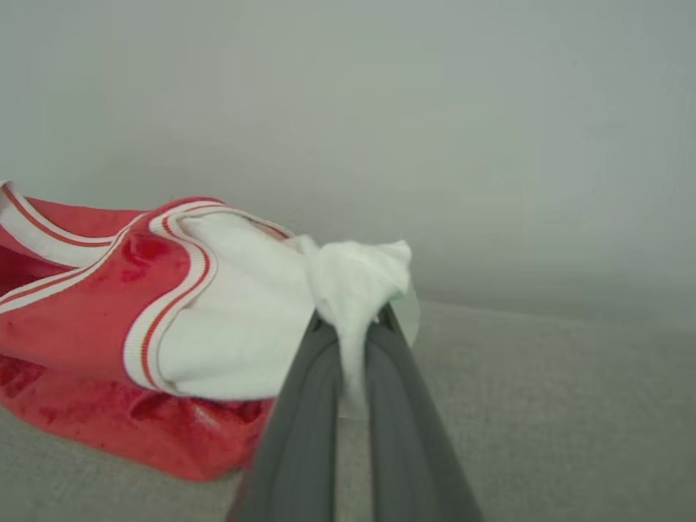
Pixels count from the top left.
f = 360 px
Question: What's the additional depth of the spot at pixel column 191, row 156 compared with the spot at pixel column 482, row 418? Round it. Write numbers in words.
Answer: seventeen centimetres

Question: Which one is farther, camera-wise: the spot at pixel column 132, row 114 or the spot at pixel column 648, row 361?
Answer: the spot at pixel column 132, row 114

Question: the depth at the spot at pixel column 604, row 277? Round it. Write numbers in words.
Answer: forty centimetres

